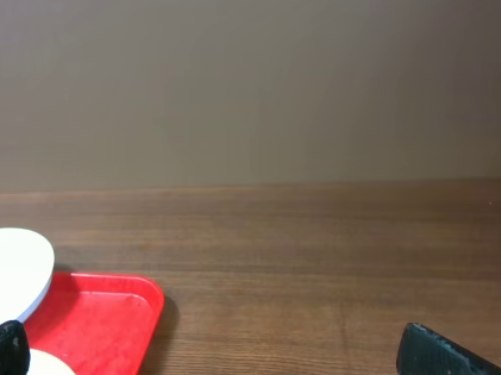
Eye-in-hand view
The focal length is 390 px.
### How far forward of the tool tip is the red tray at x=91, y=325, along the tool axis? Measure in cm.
20.2 centimeters

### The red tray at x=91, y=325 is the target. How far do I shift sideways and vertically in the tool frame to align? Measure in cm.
Left 11.4 centimeters / down 18.3 centimeters

